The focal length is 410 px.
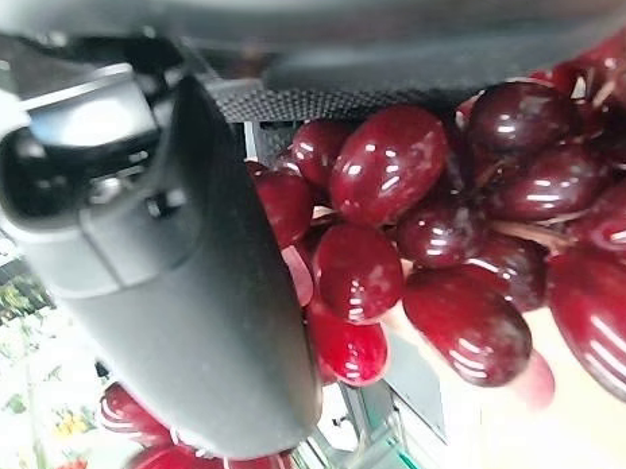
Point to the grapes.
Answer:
(451, 245)

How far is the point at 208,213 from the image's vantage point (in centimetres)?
5.6

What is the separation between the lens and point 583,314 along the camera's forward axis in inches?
3.36

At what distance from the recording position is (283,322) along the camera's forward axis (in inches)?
2.93

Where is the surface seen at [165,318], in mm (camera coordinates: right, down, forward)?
(-22, 13, 59)

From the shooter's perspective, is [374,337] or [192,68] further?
[374,337]

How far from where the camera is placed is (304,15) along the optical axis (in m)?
0.05

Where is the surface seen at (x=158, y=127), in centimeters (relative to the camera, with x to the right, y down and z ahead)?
(-2.1, -1.4, 5.3)

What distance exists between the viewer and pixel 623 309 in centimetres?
8.1

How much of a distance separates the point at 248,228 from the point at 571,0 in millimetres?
50

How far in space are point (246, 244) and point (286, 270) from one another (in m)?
0.02

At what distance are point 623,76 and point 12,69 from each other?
4.48 inches

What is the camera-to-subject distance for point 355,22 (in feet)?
0.16

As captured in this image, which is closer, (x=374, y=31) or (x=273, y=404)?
(x=374, y=31)

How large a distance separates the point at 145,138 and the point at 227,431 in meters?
0.06

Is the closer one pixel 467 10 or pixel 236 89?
pixel 467 10

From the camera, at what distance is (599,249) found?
0.280 feet

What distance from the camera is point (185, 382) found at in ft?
0.22
